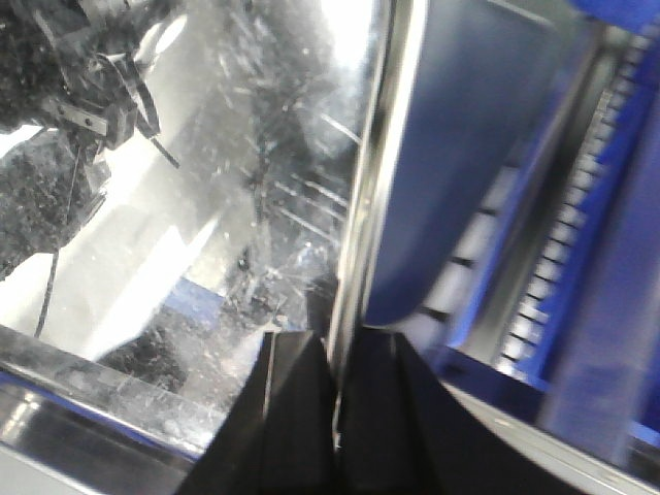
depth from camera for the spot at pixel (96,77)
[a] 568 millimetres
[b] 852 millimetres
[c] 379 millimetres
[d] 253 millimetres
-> [d] 253 millimetres
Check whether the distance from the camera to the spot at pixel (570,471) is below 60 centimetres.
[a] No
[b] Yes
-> [b] Yes
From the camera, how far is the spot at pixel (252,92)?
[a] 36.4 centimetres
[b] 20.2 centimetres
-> [b] 20.2 centimetres
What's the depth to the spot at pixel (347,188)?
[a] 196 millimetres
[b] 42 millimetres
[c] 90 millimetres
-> [a] 196 millimetres
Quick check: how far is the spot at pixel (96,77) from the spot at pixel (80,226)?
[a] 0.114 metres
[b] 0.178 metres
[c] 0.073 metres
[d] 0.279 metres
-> [c] 0.073 metres
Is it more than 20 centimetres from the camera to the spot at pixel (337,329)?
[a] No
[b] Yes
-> [a] No
